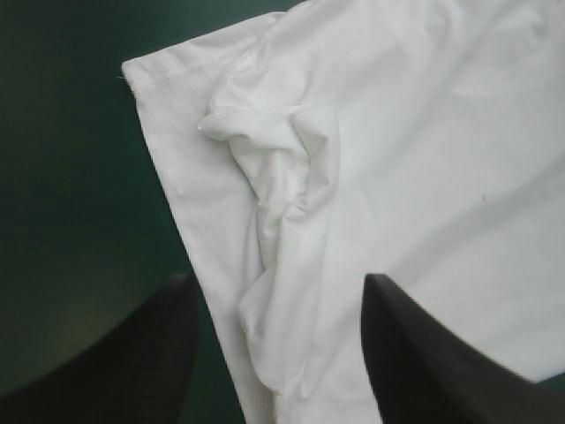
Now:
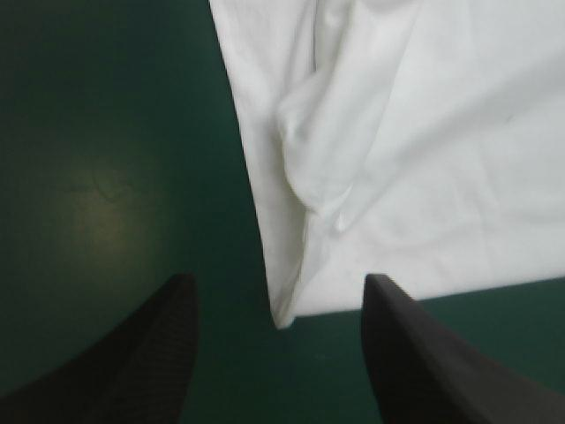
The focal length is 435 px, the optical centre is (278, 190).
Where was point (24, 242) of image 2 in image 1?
out of view
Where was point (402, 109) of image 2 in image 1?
[335, 284]
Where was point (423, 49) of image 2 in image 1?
[342, 238]
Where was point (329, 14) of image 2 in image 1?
[266, 229]
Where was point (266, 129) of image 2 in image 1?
[233, 319]
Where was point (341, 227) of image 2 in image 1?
[305, 394]
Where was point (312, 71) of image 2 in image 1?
[262, 269]
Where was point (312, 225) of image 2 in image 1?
[278, 404]
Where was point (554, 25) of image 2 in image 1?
[433, 206]
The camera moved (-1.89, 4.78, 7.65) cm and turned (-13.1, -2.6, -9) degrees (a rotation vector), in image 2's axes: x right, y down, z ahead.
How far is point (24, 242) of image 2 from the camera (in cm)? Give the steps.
Same point in image 1: out of view, so can't triangulate
Estimated depth ≈ 25.4 cm
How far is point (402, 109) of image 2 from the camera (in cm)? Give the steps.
Same point in image 1: (335, 284)
Lens distortion: small
Corrected for the turn = (335, 284) rotated by (13.1, 2.6, 9) degrees = (346, 193)
Disparity in y = 193 - 109 = 84 px
Pixels from centre = 193 - 190 = 3 px
Depth = (focal length · move down - pixels from centre · move ahead) / disparity = (435 · 4.78 - 3 · 7.65) / 84 = (2079.3 - 22.95) / 84 = 2056.35 / 84 = 24.5 cm
